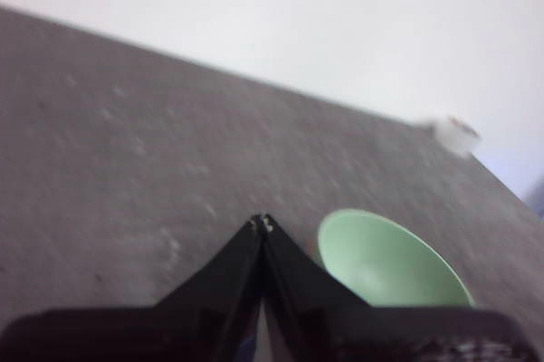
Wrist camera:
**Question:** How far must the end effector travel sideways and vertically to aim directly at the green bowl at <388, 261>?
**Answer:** 13.3 cm right; 19.3 cm down.

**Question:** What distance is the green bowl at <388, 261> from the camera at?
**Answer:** About 43.2 cm.

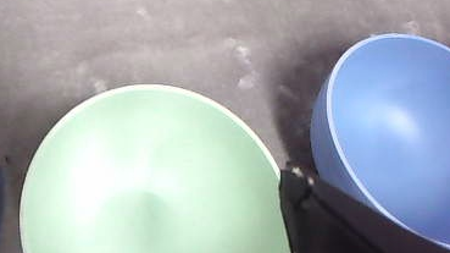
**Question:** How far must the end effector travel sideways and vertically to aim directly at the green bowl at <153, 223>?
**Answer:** 0.6 cm right; 14.7 cm down.

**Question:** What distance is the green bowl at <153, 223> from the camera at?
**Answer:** About 36.1 cm.

